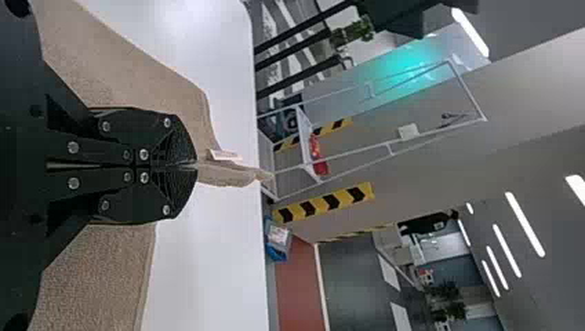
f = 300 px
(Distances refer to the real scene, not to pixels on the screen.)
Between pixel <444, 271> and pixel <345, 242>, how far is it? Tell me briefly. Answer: Straight line: 11.26 m.
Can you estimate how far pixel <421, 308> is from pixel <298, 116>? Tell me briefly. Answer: Approximately 10.60 m.
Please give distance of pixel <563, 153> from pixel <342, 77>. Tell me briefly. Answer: Straight line: 1.71 m.
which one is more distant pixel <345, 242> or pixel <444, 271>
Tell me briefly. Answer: My answer is pixel <444, 271>.
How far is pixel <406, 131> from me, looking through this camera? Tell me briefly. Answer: 2.17 m.
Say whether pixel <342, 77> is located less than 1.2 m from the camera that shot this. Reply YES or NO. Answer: NO.
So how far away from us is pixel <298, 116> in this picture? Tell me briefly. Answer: Around 2.22 m.
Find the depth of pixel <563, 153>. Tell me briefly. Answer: Its depth is about 1.95 m.
